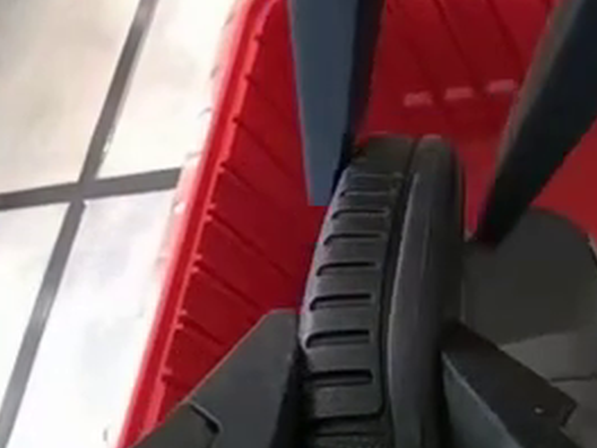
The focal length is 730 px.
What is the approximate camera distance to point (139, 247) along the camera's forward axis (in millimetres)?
1986

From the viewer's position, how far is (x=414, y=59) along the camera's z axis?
1.656 ft

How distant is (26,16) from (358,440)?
3200 millimetres

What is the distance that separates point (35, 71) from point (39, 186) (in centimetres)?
60.3

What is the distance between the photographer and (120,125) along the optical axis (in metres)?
2.300

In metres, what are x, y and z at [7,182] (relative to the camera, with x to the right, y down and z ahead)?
(-0.971, -0.140, 2.447)

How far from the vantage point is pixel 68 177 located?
2.299 meters

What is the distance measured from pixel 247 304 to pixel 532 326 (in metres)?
0.160

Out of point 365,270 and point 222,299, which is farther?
point 222,299

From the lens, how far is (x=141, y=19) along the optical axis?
2538 mm

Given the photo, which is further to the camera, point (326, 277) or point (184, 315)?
point (184, 315)

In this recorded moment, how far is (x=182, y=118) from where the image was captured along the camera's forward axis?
2168mm

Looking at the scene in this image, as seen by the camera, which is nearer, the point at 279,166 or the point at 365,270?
the point at 365,270

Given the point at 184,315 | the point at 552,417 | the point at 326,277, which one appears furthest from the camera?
the point at 184,315

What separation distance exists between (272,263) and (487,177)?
191 mm

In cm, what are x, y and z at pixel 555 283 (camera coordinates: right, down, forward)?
(13.8, 3.2, 39.4)

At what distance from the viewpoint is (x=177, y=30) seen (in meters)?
2.400

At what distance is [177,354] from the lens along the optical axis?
379 mm

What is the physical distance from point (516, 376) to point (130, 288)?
1909 millimetres

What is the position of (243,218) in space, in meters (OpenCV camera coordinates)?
(-0.033, -0.003, 0.433)

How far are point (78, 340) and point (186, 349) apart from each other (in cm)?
164.7

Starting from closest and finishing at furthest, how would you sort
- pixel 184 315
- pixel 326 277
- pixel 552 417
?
pixel 552 417 → pixel 326 277 → pixel 184 315

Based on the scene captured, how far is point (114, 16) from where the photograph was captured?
2639 mm
